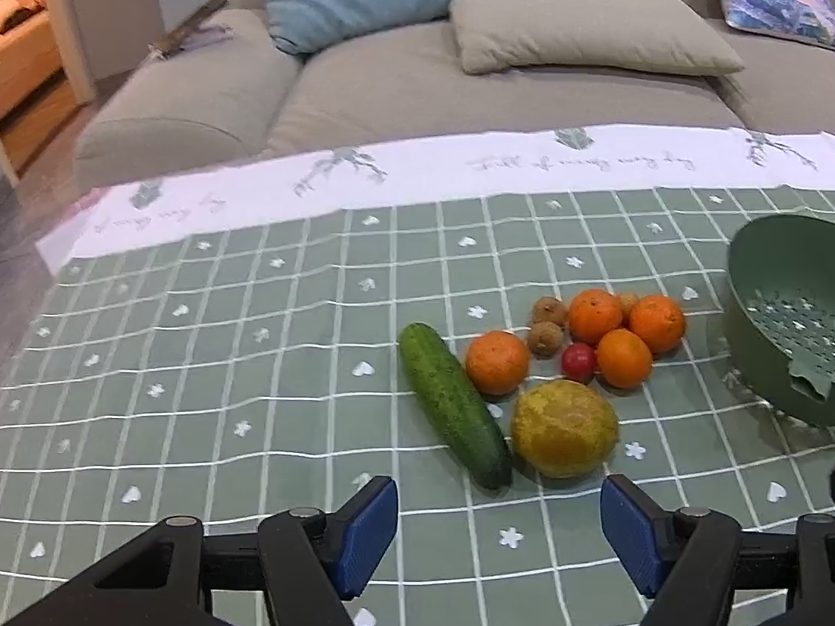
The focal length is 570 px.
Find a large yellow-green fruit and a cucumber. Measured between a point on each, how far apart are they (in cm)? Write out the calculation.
Large yellow-green fruit: pixel (564, 429), depth: about 32.9 cm
Cucumber: pixel (454, 404), depth: about 36.6 cm
Difference across the image: about 6.8 cm
Depth difference = 36.6 - 32.9 = 3.7 cm
Straight-line distance = sqrt(difference across the image^2 + depth difference^2) = sqrt(6.8^2 + 3.7^2) = 7.7 cm
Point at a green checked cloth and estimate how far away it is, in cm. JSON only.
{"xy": [230, 363], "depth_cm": 43.2}
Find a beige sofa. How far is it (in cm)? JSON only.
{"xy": [499, 83], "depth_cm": 75.8}
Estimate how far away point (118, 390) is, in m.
0.413
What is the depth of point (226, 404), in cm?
40.4
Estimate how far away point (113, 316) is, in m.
0.474
